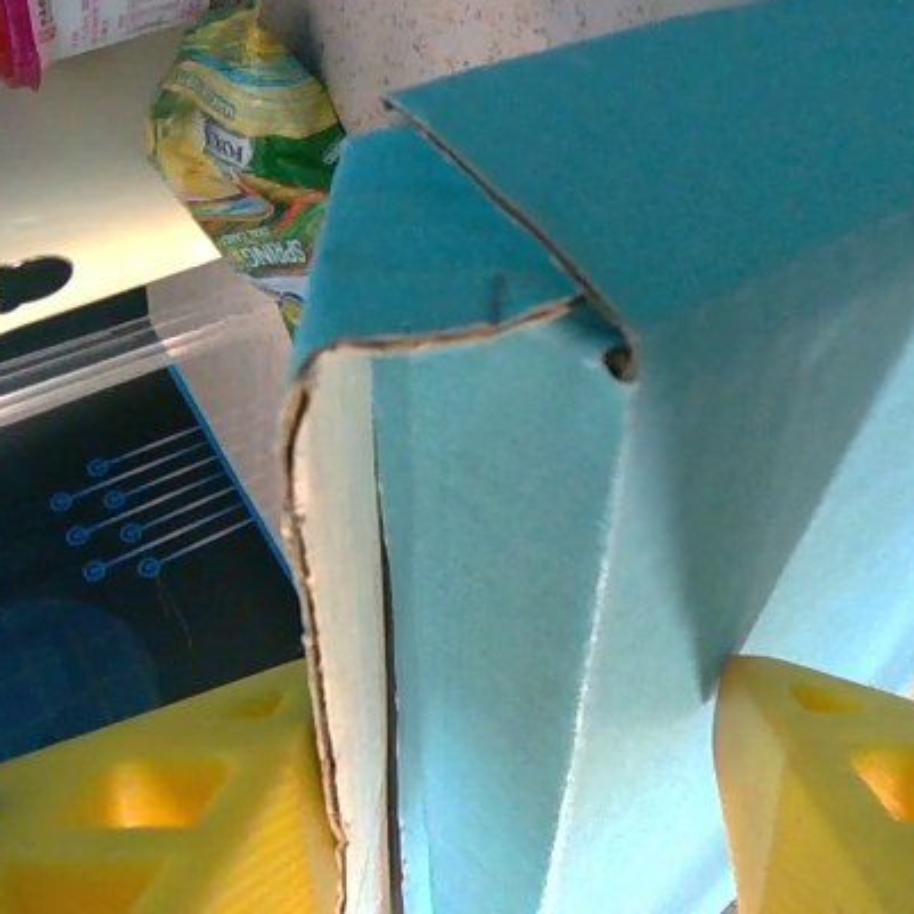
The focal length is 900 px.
(1) My fingers vs the paper box @ column 714, row 322: how far apart, left to right?
Solution: 1.0 cm right
(2) To get the paper box @ column 714, row 322 straight ahead of the gripper, up or down in its camera view?
Options: down | up
Solution: up
